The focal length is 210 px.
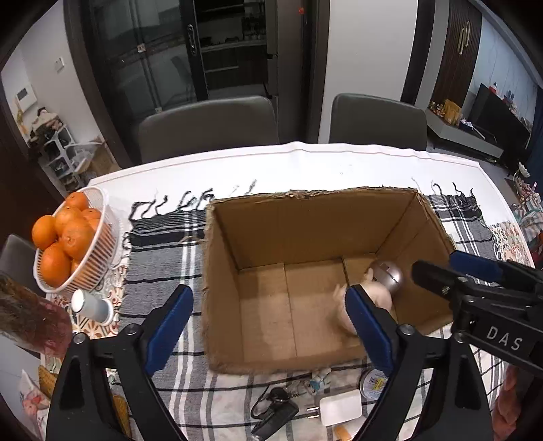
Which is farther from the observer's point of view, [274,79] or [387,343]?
[274,79]

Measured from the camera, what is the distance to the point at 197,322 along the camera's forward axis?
265 millimetres

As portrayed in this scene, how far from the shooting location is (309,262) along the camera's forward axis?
304mm

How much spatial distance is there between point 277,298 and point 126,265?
27.9 centimetres

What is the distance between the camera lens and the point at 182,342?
0.247 meters

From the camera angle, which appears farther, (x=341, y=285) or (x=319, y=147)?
(x=319, y=147)

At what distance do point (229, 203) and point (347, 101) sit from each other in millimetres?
502

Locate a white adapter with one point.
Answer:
(341, 407)

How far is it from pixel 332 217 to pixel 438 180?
46.1 cm

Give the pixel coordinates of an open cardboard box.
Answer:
(224,271)

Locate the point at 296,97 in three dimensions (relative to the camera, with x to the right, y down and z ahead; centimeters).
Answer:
(20.3, -98.1, 129.9)

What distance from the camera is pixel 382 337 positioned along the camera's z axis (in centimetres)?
6.7

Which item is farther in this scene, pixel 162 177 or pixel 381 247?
pixel 162 177

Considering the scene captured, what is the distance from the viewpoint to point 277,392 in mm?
206

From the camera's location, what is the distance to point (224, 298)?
185mm

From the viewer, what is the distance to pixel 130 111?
1.084m

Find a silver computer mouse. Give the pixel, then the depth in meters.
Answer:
(389, 273), 0.235 meters

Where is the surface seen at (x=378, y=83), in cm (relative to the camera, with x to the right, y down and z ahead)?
(71.9, -96.4, 97.2)

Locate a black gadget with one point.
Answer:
(275, 414)

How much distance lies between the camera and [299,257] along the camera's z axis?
0.288 meters

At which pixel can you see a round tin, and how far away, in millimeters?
(373, 383), 191 millimeters

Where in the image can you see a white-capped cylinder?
(92, 305)

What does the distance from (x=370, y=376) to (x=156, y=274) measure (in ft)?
1.168
